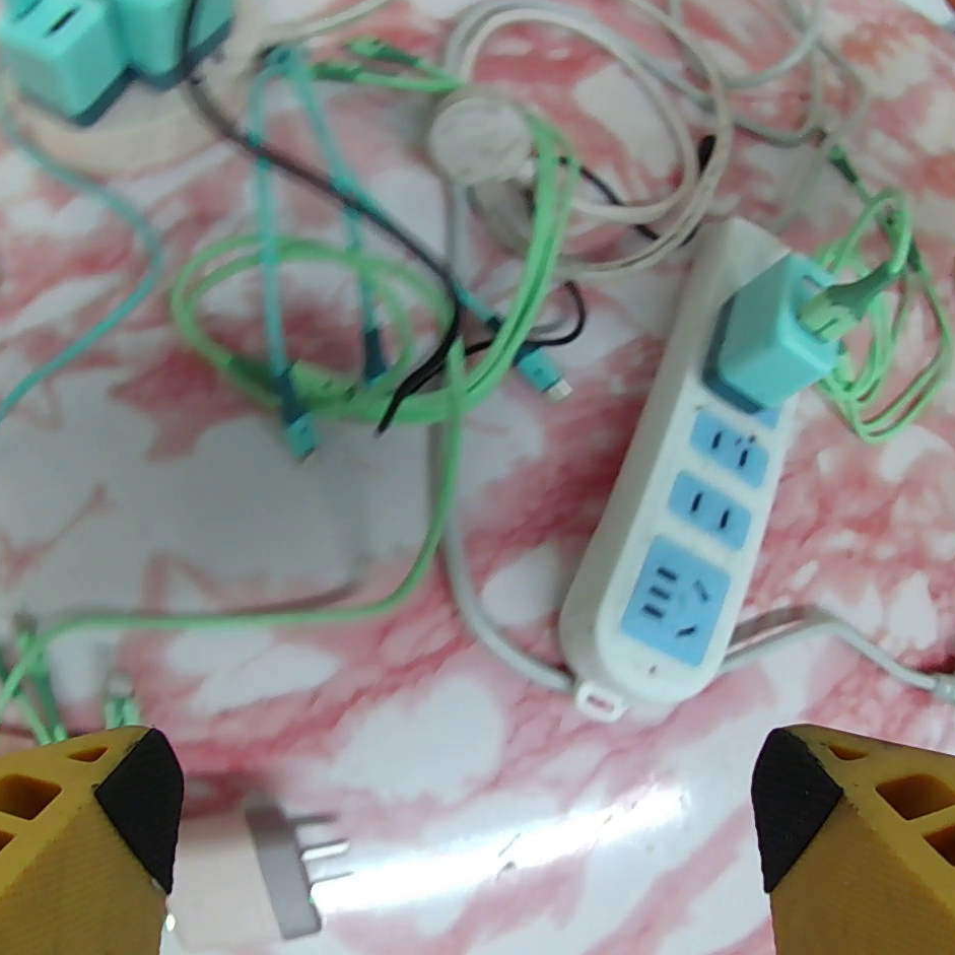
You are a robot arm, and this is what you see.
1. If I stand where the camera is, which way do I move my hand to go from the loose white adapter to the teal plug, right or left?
right
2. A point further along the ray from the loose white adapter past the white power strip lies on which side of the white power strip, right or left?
right
